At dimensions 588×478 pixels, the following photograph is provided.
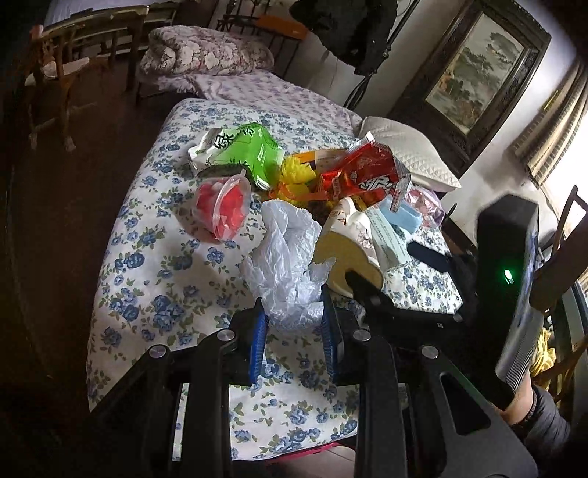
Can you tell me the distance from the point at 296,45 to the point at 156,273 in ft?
6.38

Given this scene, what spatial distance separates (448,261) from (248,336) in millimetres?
188

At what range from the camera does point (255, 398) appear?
126 mm

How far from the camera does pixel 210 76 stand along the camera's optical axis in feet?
2.81

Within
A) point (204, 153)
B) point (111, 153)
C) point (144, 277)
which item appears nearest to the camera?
point (144, 277)

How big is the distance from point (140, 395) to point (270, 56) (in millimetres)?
1716

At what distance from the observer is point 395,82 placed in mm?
1094

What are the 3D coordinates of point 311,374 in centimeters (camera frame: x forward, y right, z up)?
(15.1, 1.3, -10.6)

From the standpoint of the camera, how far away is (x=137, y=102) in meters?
1.11

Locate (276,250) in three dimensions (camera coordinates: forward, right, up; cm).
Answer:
(11.7, -0.9, -0.7)

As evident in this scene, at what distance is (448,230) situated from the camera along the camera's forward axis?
150.9 centimetres

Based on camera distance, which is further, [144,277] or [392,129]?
[392,129]

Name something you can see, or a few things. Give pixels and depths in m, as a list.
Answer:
- flowered bedspread (154, 287): 0.143 m
- crumpled white plastic bag (287, 257): 0.116 m

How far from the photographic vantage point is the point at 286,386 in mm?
139

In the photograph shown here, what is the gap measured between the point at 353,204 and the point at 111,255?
237mm

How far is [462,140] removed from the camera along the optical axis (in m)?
0.98

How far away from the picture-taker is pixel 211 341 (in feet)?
0.24

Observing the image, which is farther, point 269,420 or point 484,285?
point 269,420
